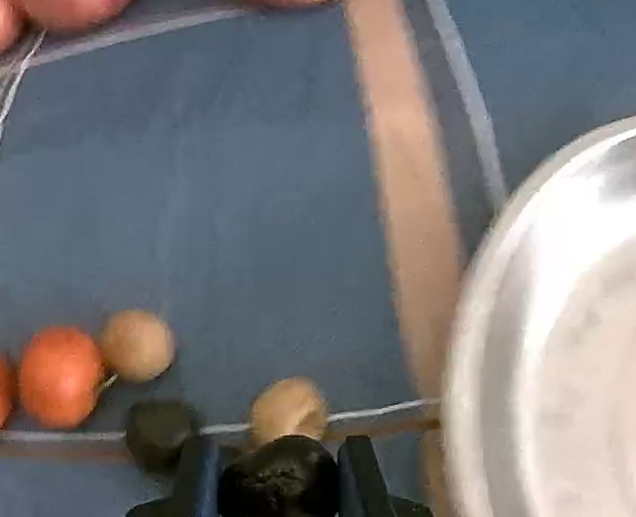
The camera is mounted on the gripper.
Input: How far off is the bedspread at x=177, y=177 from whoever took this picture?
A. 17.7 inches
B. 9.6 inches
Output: B. 9.6 inches
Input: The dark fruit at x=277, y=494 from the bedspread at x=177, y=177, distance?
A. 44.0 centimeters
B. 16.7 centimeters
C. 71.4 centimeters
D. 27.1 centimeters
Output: B. 16.7 centimeters
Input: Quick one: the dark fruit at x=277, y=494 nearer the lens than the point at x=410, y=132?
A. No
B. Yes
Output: B. Yes
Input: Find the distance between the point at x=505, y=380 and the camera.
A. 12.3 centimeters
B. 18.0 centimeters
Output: B. 18.0 centimeters
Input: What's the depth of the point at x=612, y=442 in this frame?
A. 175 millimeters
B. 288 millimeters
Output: A. 175 millimeters
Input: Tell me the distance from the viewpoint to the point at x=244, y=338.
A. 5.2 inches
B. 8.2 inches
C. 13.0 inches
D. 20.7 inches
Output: B. 8.2 inches
